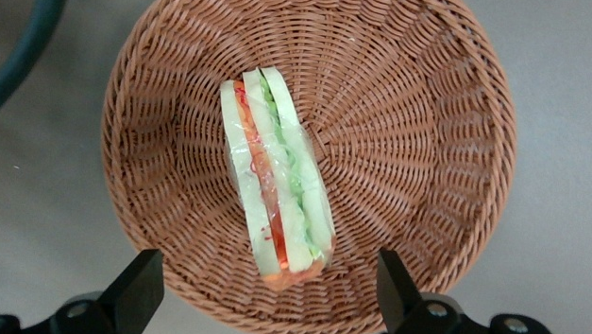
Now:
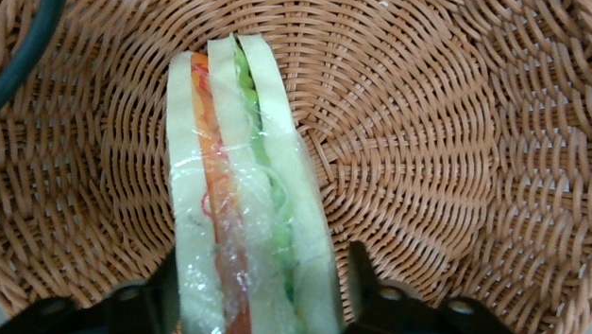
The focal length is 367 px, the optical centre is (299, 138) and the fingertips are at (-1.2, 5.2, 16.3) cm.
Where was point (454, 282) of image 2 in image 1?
[416, 220]
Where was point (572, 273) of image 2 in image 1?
[479, 203]
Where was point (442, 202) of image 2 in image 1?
[401, 166]
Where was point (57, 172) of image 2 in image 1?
[153, 161]
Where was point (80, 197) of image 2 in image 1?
[166, 176]
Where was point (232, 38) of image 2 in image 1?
[257, 70]
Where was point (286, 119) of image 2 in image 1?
[294, 117]
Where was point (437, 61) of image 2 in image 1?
[390, 74]
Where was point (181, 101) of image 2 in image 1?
[231, 111]
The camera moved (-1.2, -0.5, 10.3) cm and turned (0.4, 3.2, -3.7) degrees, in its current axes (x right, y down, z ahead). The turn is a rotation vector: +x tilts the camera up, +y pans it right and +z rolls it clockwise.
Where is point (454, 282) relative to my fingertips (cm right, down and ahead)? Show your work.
Match in image 1: (416, 220)
Lens distortion: small
Corrected for the turn = (416, 220) rotated by (-0.4, -3.2, 3.7) degrees = (388, 228)
Shift in x = 388 - 454 = -66 px
Pixels from centre = 388 - 299 = 89 px
Depth = (focal length * move right - pixels from centre * move ahead) / shift = (367 * (-1.2) - 89 * 10.3) / (-66) = (-440.4 - 916.7) / (-66) = -1357.1 / (-66) = 20.6 cm
Right of the camera = (x - centre x) * depth / focal length = (454 - 299) * 20.6 / 367 = 8.7 cm
Down from the camera = (y - centre y) * depth / focal length = (282 - 138) * 20.6 / 367 = 8.1 cm
Offset = (right, down, depth) - fingertips = (8.7, 8.1, 20.6) - (-1.2, 5.2, 16.3) = (9.9, 2.9, 4.3) cm
Between the fingers? no
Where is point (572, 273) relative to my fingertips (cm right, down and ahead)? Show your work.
Match in image 1: (479, 203)
Lens distortion: small
Corrected for the turn = (479, 203) rotated by (-0.4, -3.2, 3.7) degrees = (450, 215)
Shift in x = 450 - 572 = -122 px
Pixels from centre = 450 - 299 = 151 px
Depth = (focal length * move right - pixels from centre * move ahead) / shift = (367 * (-1.2) - 151 * 10.3) / (-122) = (-440.4 - 1555.3) / (-122) = -1995.7 / (-122) = 16.4 cm
Right of the camera = (x - centre x) * depth / focal length = (572 - 299) * 16.4 / 367 = 12.2 cm
Down from the camera = (y - centre y) * depth / focal length = (273 - 138) * 16.4 / 367 = 6.0 cm
Offset = (right, down, depth) - fingertips = (12.2, 6.0, 16.4) - (-1.2, 5.2, 16.3) = (13.4, 0.8, 0.1) cm
Between the fingers? no
